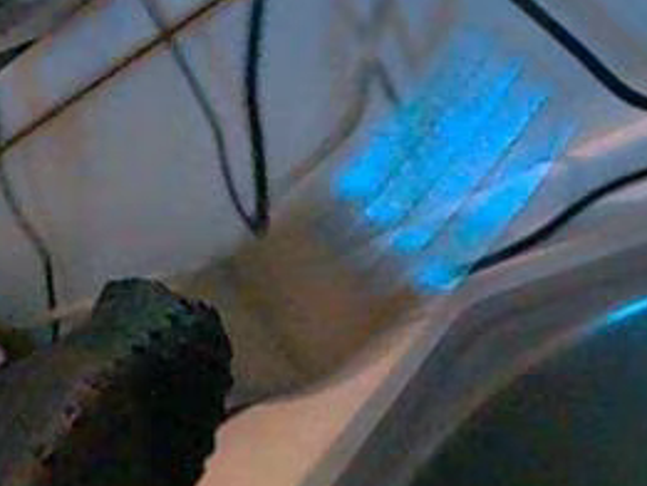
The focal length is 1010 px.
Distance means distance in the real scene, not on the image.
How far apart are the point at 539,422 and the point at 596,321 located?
0.05m

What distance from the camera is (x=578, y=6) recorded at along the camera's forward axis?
0.45 meters

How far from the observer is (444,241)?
0.55 m

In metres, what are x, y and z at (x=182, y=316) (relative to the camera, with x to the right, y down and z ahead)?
(-0.012, 0.007, 0.094)

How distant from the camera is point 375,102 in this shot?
0.54 meters

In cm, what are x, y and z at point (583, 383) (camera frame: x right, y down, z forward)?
(11.3, 6.1, 41.4)

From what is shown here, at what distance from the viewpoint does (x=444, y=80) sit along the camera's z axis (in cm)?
50.9

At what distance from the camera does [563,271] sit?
0.47 metres

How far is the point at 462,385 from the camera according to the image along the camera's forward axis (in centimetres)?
43.7

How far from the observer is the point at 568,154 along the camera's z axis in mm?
502

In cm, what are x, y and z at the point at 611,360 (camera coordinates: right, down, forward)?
(12.4, 5.1, 41.1)

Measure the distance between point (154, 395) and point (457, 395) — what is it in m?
0.36

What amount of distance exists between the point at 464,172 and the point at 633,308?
154mm

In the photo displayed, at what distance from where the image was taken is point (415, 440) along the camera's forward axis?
0.42 metres

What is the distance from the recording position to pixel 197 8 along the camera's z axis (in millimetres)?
551

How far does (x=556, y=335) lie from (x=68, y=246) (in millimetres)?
422
